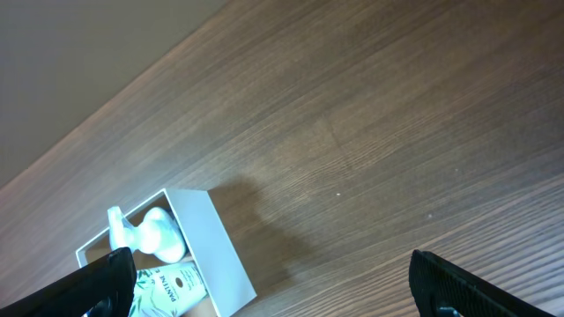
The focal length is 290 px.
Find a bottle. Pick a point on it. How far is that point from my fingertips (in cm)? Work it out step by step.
Where the fingertips would meet: pixel (278, 262), depth ≈ 9.5 cm
Bottle: pixel (153, 238), depth ≈ 35.1 cm
Ahead = object depth − fingertip depth = 35.1 − 9.5 = 25.6 cm
Right of the fingertips ≈ -15.5 cm
Down from the fingertips ≈ 6.5 cm
Straight-line distance = √(ahead² + right² + down²) = √(25.6² + (-15.5)² + 6.5²) = 30.6 cm
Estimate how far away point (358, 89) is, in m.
0.423
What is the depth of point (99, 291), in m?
0.075
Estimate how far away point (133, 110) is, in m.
0.566
